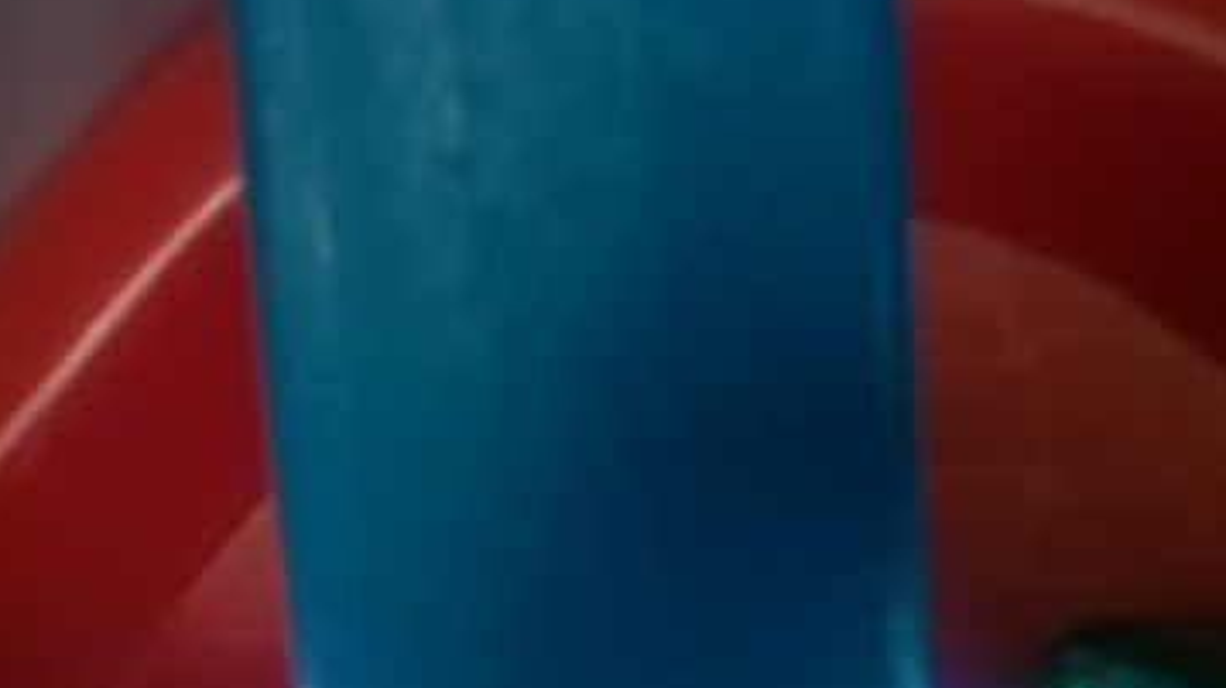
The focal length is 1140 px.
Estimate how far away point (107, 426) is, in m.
0.06
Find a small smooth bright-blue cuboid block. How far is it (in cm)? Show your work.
Location: (566, 39)
Opposite edges: (279, 472), (911, 430)
Apparent span = sqrt((911 - 279)**2 + (472 - 430)**2) = 633 px
Real span ~ 3.0 cm
Distance = focal length * real span / apparent span = 1140 * 3.0 / 633 = 5.4 cm
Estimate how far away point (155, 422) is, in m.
0.06
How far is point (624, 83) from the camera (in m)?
0.05
